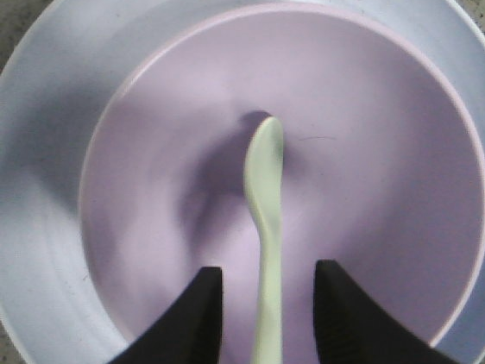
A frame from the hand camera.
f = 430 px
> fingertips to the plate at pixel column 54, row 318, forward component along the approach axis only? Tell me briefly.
Estimated 0.047m.
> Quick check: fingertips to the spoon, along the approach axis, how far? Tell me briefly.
About 0.064m.
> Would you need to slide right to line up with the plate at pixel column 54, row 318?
no
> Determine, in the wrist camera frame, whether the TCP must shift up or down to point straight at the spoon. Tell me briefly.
Go up.
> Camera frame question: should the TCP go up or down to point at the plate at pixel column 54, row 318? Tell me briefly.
I'd say down.
